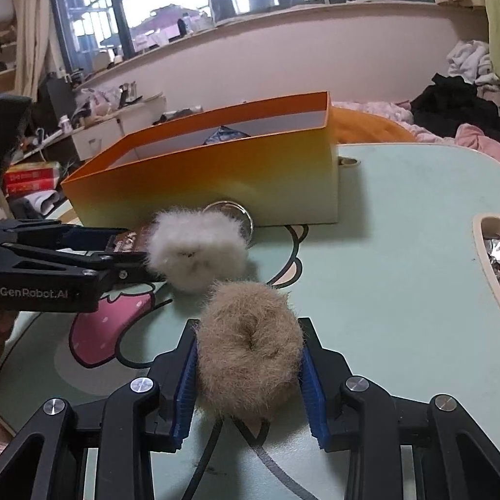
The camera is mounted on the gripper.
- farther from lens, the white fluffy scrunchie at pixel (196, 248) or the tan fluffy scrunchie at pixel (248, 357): The white fluffy scrunchie
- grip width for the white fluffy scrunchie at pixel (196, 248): 5.6cm
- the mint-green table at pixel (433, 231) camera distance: 16.4cm
